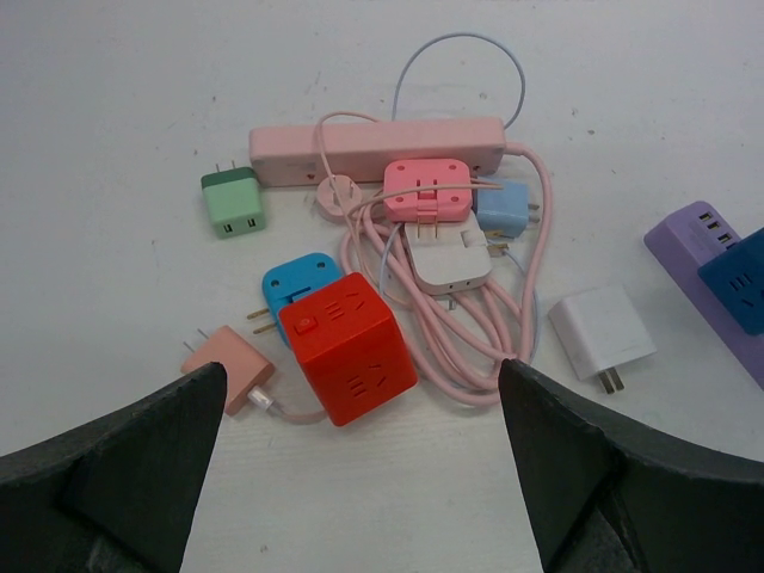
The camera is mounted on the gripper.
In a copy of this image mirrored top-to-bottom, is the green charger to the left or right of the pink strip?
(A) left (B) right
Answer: (A) left
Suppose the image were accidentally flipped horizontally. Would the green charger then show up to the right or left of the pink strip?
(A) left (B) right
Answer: (B) right
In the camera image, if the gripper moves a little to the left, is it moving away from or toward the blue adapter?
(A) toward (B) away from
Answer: (A) toward
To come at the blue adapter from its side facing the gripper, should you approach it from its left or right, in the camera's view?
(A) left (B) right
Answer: (B) right
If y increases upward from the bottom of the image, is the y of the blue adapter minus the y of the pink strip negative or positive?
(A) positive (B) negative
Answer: (B) negative
